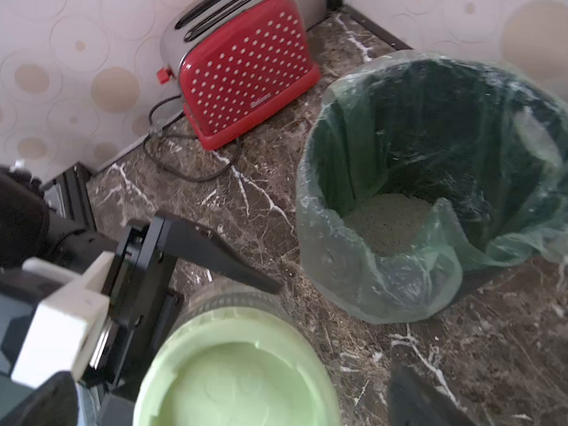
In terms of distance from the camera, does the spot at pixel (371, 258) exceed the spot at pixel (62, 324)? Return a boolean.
True
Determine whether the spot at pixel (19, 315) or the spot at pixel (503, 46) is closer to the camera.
spot at pixel (19, 315)
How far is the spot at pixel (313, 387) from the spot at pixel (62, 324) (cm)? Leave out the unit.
9.6
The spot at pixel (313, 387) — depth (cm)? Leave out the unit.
11.9
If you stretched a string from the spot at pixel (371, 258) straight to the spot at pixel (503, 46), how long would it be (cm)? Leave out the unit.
48.2
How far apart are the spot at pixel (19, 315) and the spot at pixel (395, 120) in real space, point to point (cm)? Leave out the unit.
37.5
